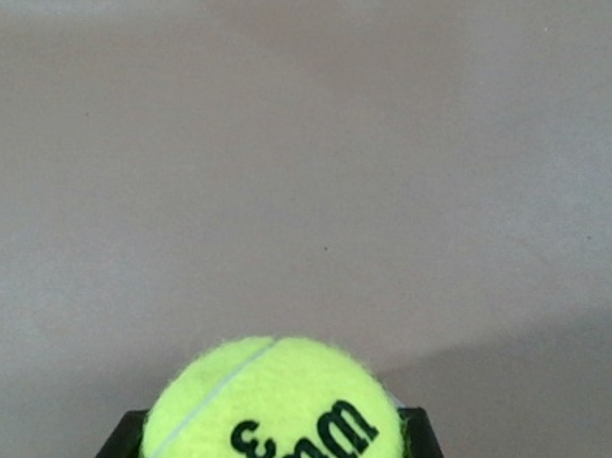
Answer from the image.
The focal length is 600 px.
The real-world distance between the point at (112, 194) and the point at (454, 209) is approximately 23 cm.
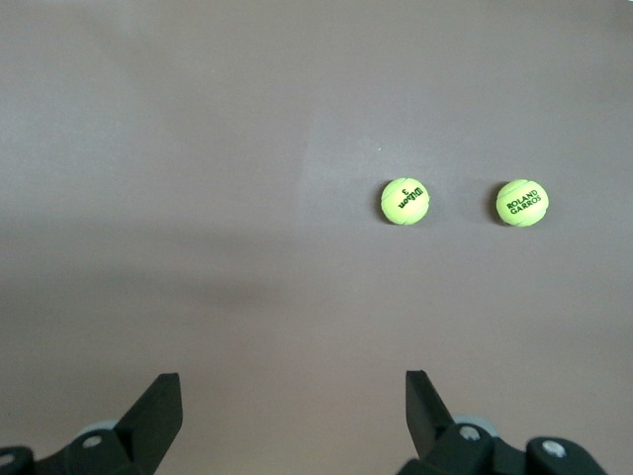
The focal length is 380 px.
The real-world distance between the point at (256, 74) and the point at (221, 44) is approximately 7 cm.
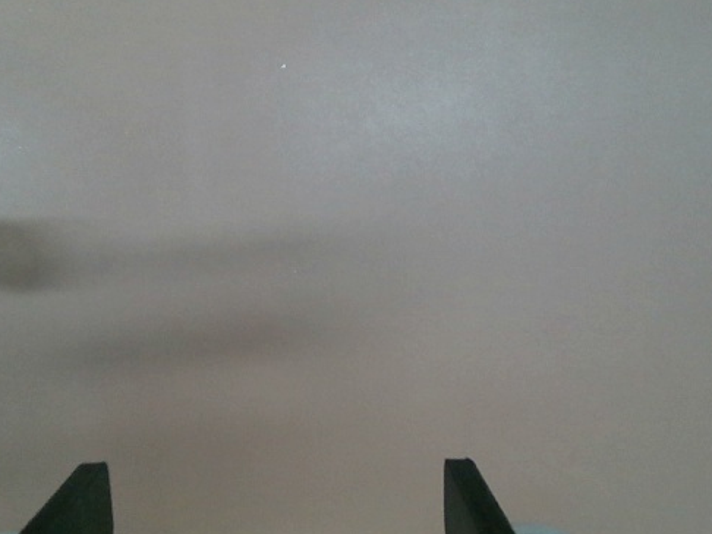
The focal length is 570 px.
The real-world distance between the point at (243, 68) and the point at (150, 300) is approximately 27 cm.
